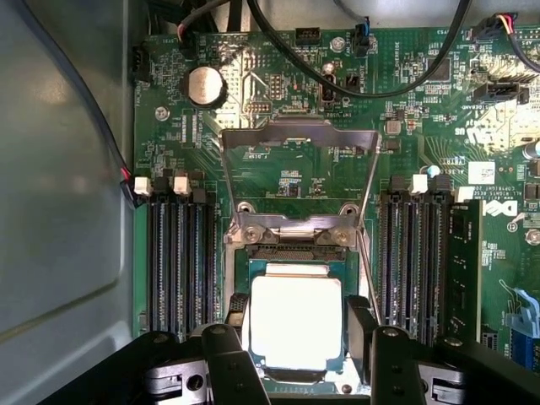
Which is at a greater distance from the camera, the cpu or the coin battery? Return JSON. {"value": "coin battery"}
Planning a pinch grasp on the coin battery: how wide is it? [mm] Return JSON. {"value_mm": 21}
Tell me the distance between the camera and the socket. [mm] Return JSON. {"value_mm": 171}
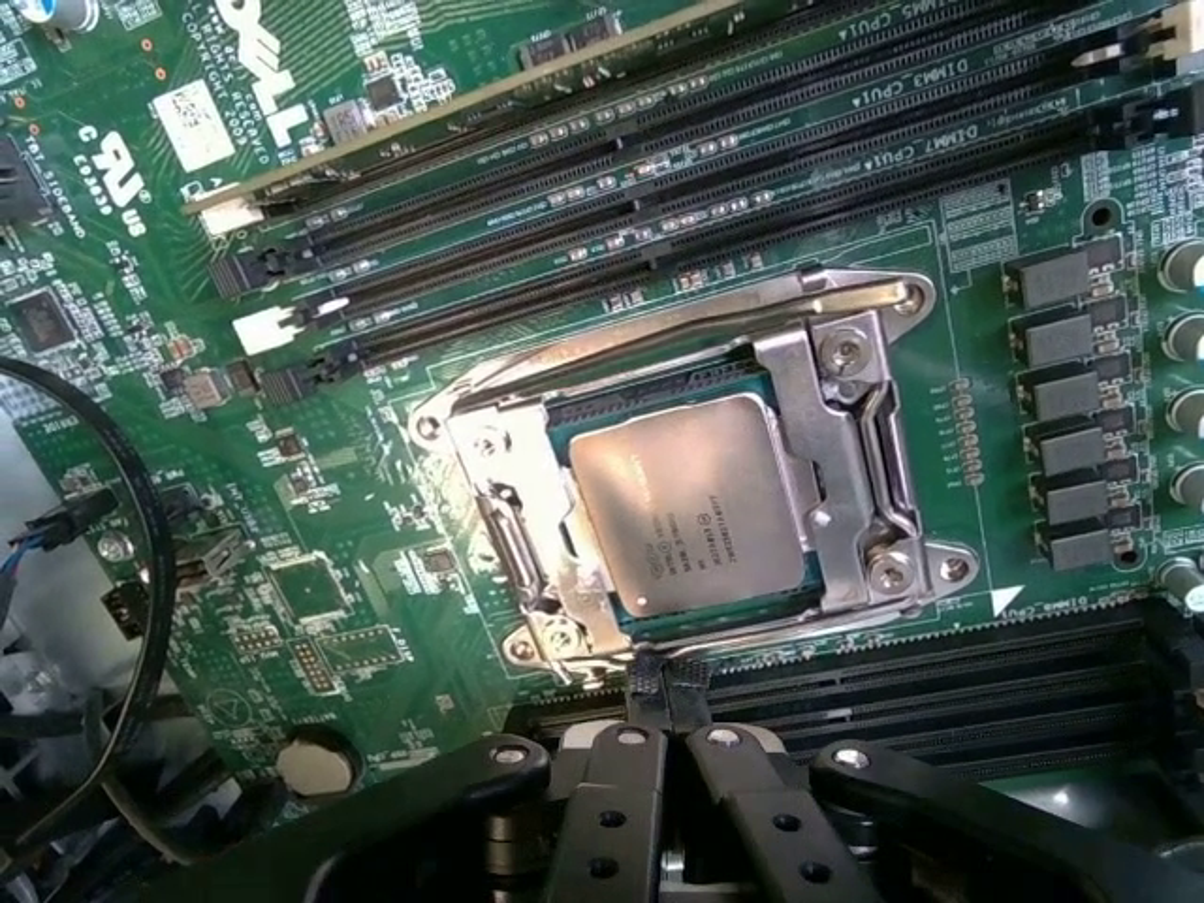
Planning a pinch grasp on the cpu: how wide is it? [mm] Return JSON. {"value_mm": 39}
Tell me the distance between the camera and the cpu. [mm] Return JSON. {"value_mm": 143}
